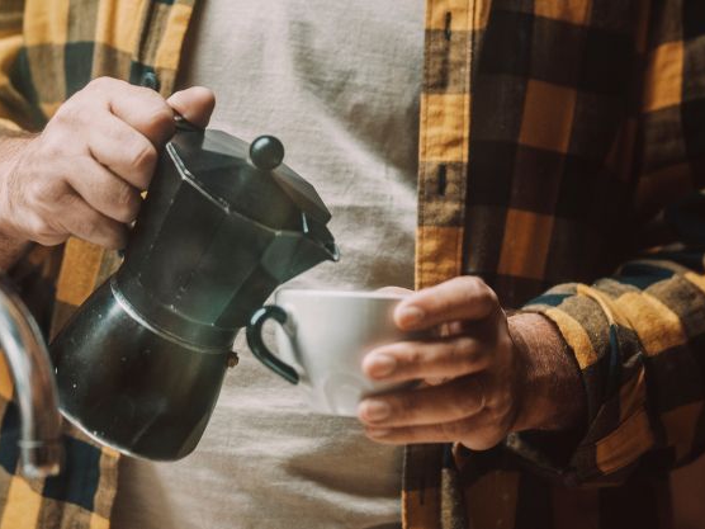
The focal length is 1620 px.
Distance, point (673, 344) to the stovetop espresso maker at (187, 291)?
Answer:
Roughly 43.1 centimetres.
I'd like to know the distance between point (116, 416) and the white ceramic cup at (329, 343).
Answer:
About 14.9 centimetres apart.
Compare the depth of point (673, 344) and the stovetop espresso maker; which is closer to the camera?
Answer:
Looks like the stovetop espresso maker.
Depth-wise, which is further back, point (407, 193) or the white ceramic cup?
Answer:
I'd go with point (407, 193).
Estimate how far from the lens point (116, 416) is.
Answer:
I'd say 99.3 centimetres.
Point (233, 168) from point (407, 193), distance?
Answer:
About 20.5 centimetres.
